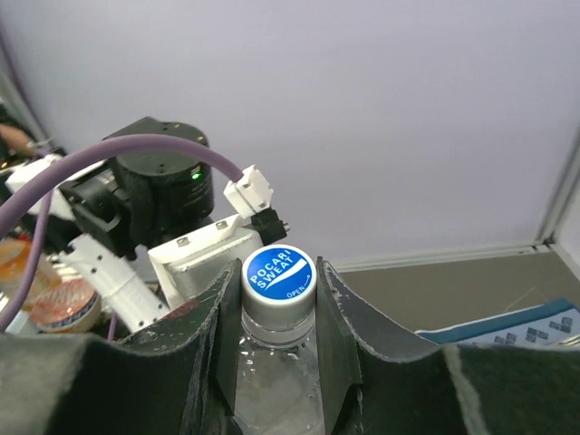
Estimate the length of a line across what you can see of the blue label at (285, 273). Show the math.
Physical span ~ 2.3 cm
Endpoints: (247, 273), (313, 273)
Span in the image = 313 - 247 = 66 px
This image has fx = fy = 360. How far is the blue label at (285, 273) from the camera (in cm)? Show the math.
Distance from the camera = focal length * physical span / span in the image = 360 * 2.3 / 66 = 12.5 cm
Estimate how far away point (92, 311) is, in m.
0.689
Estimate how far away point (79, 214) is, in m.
0.294
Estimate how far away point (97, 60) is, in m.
0.588
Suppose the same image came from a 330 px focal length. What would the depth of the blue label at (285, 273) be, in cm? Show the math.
Distance from the camera = focal length * physical span / span in the image = 330 * 2.3 / 66 = 11.5 cm
